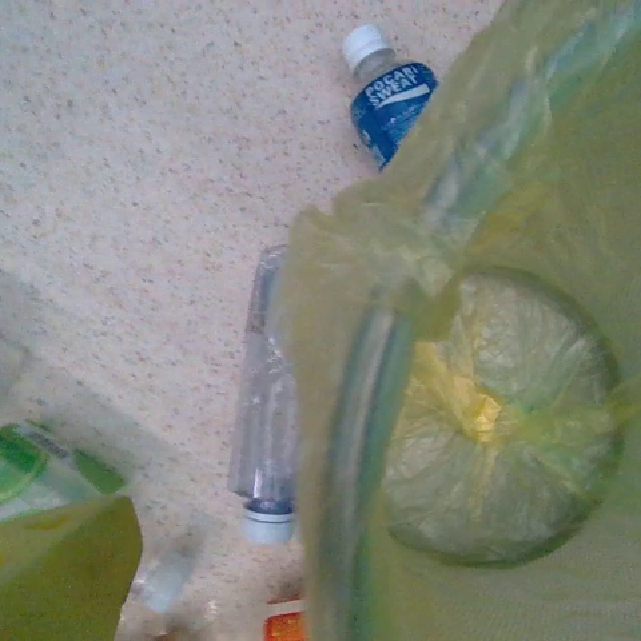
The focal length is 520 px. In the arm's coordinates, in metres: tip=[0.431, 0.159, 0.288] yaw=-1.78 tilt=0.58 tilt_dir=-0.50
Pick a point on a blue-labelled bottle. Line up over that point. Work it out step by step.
Blue-labelled bottle: pixel (397, 87)
Spot straight below the gripper: (390, 519)
Gap right in the picture ≈ 0.049 m
Gap up in the picture ≈ 0.208 m
Picture right, in the arm's axes = (cos(yaw), sin(yaw)) = (cos(-1.78), sin(-1.78)) = (-0.208, -0.978)
Picture up, in the arm's axes = (-sin(yaw), cos(yaw)) = (0.978, -0.208)
Move = gap right × picture right + gap up × picture up = 0.049 × (-0.208, -0.978) + 0.208 × (0.978, -0.208) = (0.193, -0.091) m
New position = tip + move = (0.431, 0.159) + (0.193, -0.091) = (0.624, 0.068) m
Length of the move = √(0.193² + (-0.091)²) = 0.213 m
Lined up to begin with (within 0.02 m)? 0.213 ≥ 0.02, so no
